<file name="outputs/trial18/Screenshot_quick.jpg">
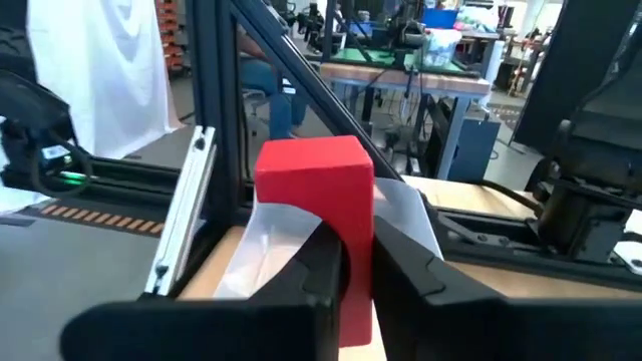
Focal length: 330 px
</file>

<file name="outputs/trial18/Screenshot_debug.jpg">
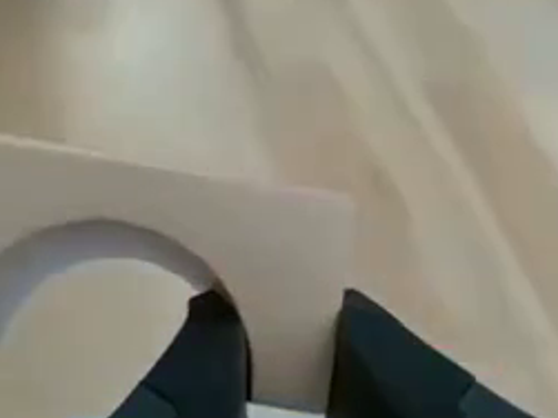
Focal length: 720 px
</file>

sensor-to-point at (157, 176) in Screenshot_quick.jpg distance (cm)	39.8
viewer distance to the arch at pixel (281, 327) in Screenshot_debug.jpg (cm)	9.8
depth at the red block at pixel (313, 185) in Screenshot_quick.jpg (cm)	8.3
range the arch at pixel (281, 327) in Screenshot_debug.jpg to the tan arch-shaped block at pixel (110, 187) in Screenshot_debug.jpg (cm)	3.0
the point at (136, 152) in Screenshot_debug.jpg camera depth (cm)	34.4
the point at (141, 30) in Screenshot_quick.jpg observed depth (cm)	241.6
